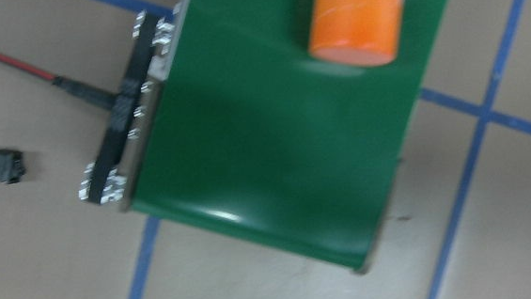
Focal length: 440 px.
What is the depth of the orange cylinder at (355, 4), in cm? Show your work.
Actual size ≈ 4.9 cm
Edges: (315, 0), (402, 9)
Size in the image = √((402 − 315)² + (9 − 0)²) = 87 px
Distance from the camera = focal length × actual size ÷ size in the image = 440 × 4.9 ÷ 87 = 24.8 cm
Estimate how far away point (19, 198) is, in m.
0.311
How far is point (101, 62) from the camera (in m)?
0.310
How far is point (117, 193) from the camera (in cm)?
25.3
